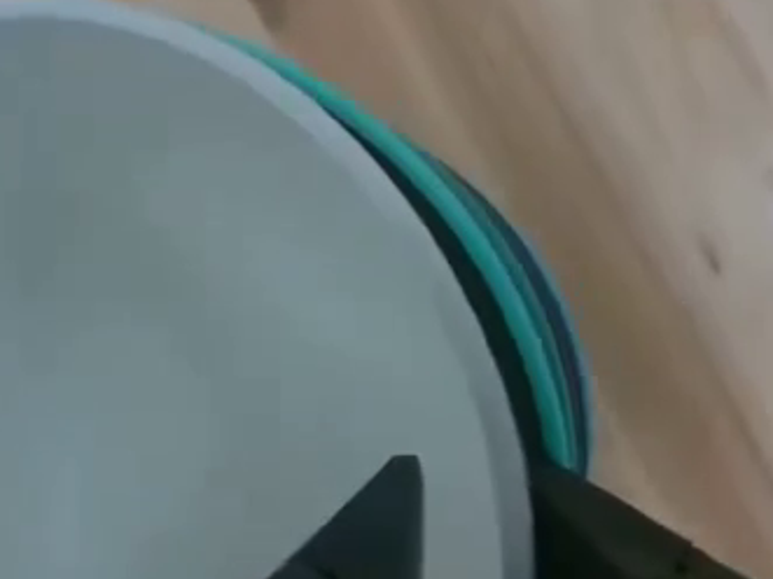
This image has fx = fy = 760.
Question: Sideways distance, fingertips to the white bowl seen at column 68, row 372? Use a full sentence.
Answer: The left/right displacement of the white bowl seen at column 68, row 372 relative to the tool tip is 7.8 centimeters to the left.

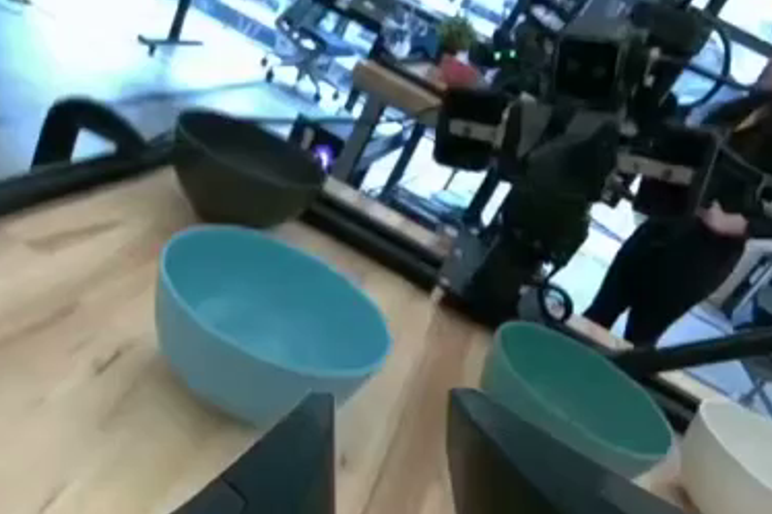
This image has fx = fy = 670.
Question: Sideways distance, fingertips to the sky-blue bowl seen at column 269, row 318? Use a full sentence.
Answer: The left/right displacement of the sky-blue bowl seen at column 269, row 318 relative to the tool tip is 5.1 centimeters to the left.

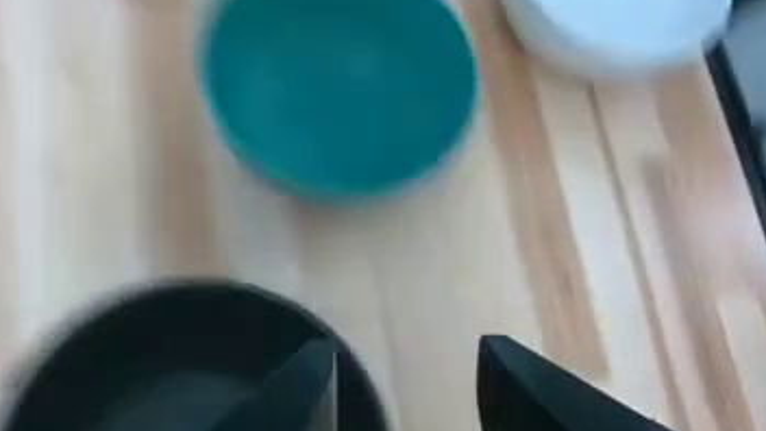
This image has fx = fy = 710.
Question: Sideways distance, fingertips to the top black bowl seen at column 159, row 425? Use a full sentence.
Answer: The left/right displacement of the top black bowl seen at column 159, row 425 relative to the tool tip is 9.3 centimeters to the left.

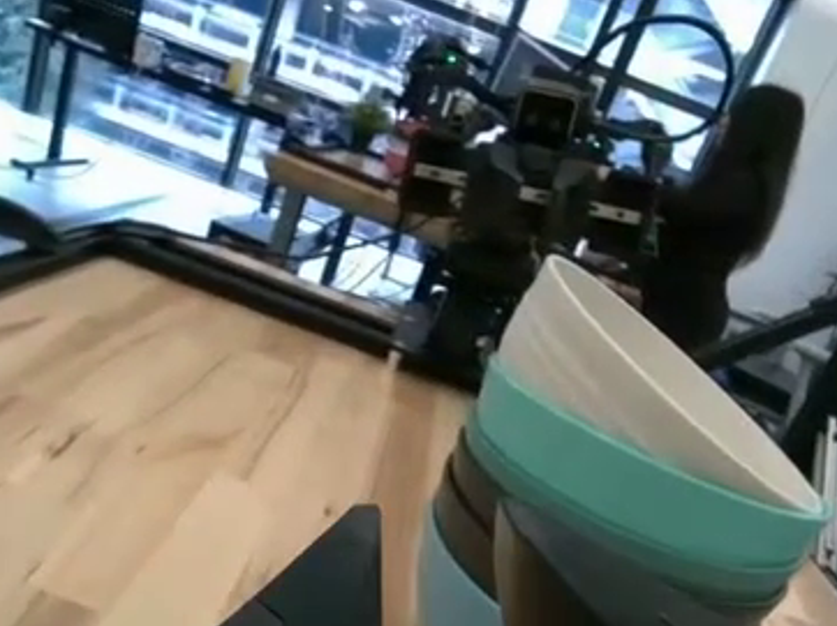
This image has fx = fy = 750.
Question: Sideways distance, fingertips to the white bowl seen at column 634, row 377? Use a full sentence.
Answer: The left/right displacement of the white bowl seen at column 634, row 377 relative to the tool tip is 8.1 centimeters to the right.

